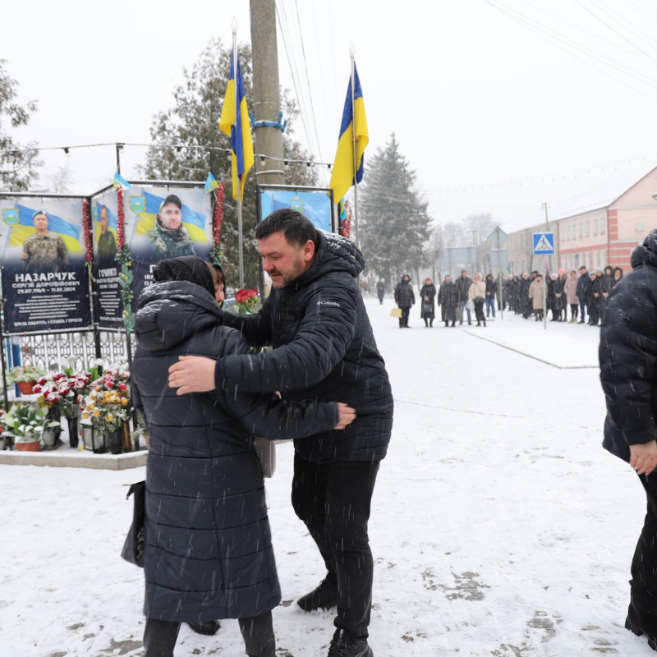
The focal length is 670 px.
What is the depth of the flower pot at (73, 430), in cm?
674.6
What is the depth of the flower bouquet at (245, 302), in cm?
693.6
